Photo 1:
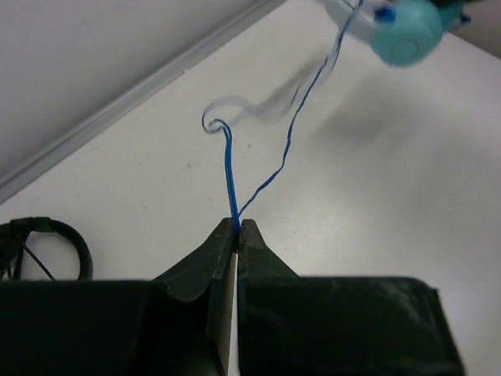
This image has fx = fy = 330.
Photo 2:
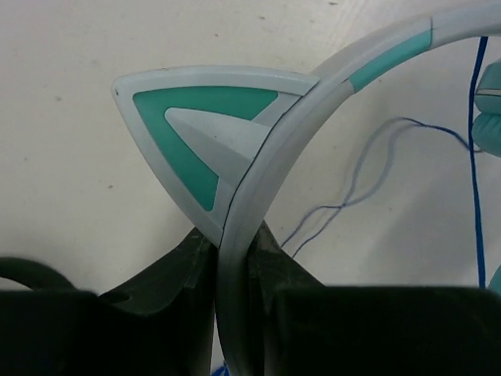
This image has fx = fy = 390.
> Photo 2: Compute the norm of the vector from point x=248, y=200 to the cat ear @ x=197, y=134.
2.2cm
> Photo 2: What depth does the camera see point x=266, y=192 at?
10.7cm
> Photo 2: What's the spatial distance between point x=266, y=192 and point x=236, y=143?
1.6cm
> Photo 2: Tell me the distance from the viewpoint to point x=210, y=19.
27.5cm
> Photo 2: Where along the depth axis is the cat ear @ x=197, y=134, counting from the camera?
10.3cm
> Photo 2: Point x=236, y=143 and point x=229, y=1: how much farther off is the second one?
16.7cm
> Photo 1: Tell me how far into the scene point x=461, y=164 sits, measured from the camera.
55.8cm
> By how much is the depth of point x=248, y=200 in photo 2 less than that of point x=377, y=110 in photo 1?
49.9cm
